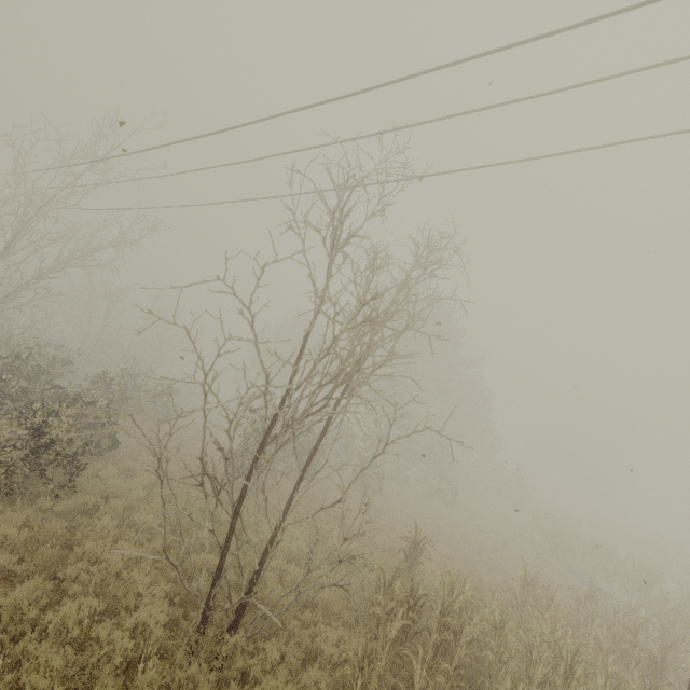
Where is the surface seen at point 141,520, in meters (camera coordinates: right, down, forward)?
(-5.24, 4.51, 8.89)

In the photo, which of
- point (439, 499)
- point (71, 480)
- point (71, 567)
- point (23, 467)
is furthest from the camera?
point (439, 499)

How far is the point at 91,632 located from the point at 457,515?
21.3 m

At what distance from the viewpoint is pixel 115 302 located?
91.2 feet

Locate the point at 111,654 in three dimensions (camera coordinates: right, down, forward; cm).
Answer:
(-339, 451, 502)

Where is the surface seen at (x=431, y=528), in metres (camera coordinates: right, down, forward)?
(4.31, 9.13, 17.14)

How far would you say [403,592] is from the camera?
720 cm

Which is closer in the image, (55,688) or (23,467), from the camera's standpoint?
(55,688)

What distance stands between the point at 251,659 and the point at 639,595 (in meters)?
19.5

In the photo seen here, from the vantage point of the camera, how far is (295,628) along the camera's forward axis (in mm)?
6730

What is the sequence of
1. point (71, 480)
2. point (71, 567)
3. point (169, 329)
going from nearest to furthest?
point (71, 567) → point (71, 480) → point (169, 329)

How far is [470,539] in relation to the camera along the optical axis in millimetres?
16953

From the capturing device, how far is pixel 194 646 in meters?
5.55

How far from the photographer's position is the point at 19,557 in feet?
21.9

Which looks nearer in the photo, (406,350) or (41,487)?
(41,487)

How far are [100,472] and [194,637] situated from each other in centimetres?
801

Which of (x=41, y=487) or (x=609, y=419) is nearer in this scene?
(x=41, y=487)

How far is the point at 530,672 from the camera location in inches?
268

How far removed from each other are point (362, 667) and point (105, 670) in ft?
12.0
